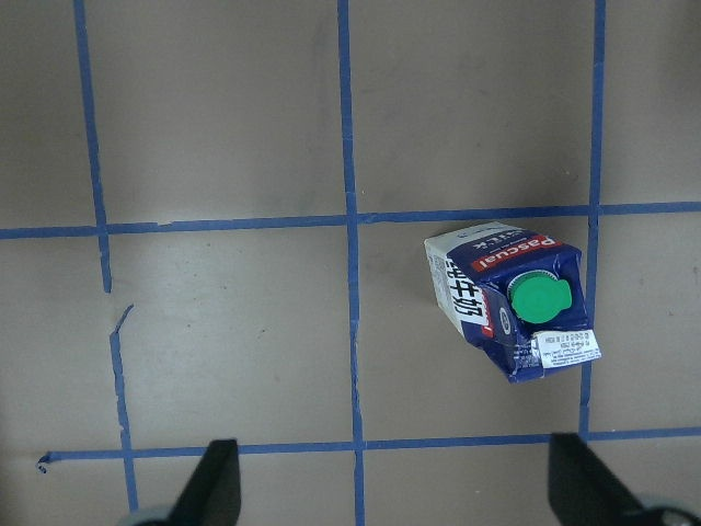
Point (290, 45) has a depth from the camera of 471 mm.
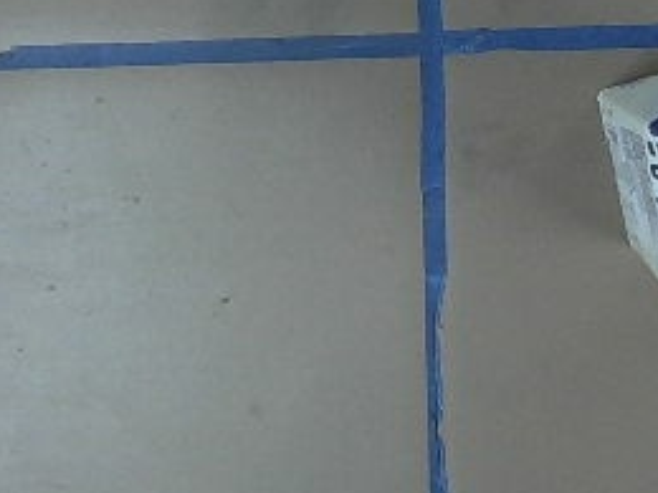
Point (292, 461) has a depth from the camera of 544 mm.
